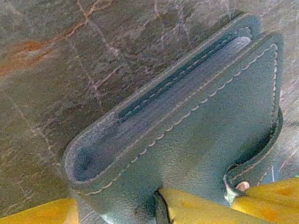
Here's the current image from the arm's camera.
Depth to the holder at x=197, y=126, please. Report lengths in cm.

8.4 centimetres

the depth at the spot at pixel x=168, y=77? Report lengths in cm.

8.8 centimetres

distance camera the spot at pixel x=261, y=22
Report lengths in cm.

10.8 centimetres

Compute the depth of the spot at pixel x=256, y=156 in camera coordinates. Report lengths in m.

0.115 metres

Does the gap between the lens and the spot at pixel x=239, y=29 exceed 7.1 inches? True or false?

false

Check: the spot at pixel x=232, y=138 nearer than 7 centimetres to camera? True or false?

false

